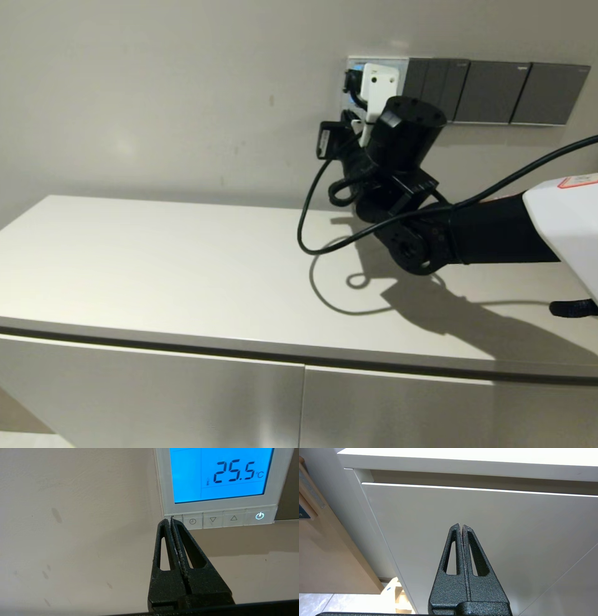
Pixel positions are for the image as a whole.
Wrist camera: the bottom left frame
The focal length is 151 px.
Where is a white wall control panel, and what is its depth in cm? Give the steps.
Position in the image: (163, 482)
Edge pixels: (160, 489), (282, 489)
Apparent size = 282 - 160 = 122 px
Actual size: about 8.1 cm
Distance = focal length * actual size / apparent size = 151 * 8.1 / 122 = 10.0 cm
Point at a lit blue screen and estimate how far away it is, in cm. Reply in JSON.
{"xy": [219, 473], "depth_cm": 9.9}
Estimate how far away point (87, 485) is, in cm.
13.2
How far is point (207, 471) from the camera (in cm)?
10.0
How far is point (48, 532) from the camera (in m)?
0.164
